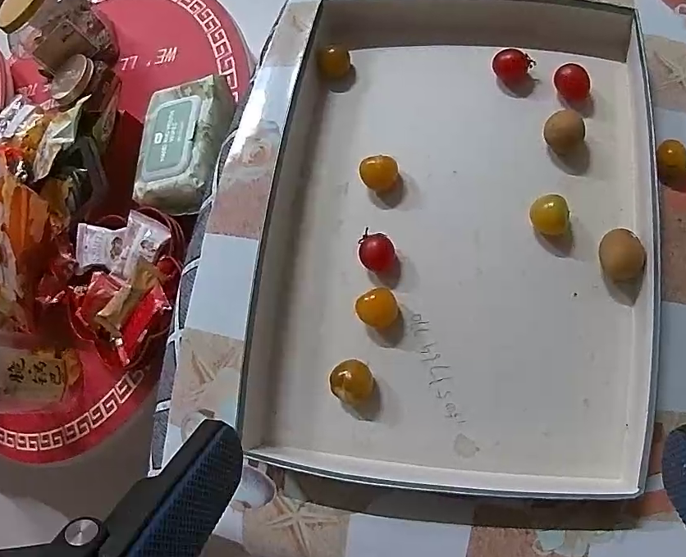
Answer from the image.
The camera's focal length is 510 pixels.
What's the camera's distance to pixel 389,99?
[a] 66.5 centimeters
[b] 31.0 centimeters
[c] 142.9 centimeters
b
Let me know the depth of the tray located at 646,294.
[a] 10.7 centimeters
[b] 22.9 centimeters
b
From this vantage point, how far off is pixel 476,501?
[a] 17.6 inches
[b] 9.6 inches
b
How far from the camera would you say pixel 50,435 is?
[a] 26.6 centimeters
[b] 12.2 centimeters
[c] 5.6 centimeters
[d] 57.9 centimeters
d
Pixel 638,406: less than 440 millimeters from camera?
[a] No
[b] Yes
b
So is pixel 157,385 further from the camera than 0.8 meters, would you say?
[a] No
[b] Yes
a
